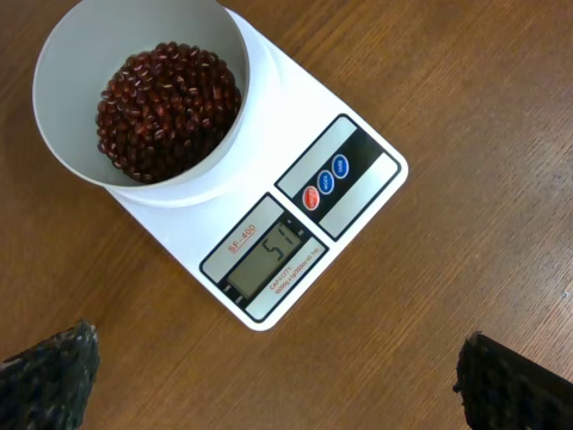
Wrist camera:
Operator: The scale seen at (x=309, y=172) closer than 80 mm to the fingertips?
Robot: no
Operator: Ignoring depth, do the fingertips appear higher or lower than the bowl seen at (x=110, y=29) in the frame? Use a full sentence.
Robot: In the frame, the fingertips appear lower than the bowl seen at (x=110, y=29).
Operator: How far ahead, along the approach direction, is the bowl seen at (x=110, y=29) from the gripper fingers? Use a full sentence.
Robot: The remaining forward travel before the fingers are even with the bowl seen at (x=110, y=29) is 18.6 cm.
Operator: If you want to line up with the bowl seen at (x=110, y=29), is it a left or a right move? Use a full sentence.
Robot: The bowl seen at (x=110, y=29) is positioned to the gripper's left.
